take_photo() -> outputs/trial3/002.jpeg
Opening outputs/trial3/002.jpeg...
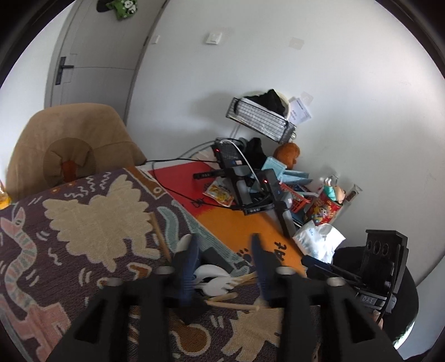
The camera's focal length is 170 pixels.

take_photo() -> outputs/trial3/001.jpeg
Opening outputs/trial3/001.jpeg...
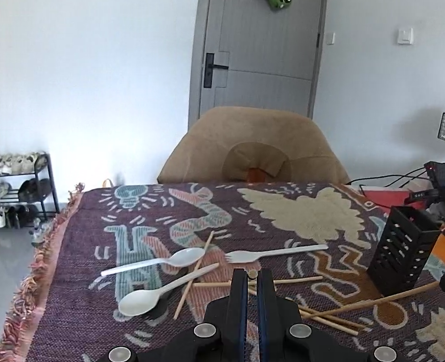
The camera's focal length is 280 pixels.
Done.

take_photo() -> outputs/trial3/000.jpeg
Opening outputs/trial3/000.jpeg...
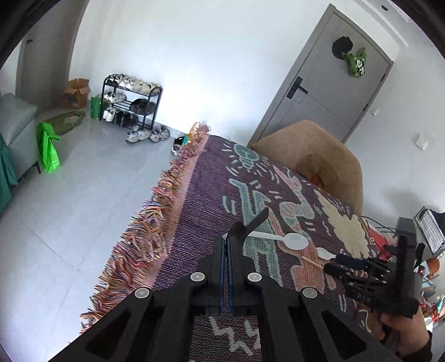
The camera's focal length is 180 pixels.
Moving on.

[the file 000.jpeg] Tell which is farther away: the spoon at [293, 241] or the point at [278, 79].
the point at [278, 79]
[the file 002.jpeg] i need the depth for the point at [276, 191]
18.2 inches
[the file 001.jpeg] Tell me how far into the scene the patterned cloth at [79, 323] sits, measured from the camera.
10.5 inches
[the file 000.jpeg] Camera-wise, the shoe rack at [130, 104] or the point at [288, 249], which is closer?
the point at [288, 249]
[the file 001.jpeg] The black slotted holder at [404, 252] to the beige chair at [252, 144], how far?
24.0 inches
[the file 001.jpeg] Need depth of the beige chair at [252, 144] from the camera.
33.6 inches
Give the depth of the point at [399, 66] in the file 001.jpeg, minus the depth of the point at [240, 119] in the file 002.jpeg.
15.1 inches
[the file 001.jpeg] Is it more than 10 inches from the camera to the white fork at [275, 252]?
yes
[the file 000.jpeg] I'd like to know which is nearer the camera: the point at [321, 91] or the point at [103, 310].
the point at [103, 310]
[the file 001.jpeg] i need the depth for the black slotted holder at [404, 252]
11.8 inches
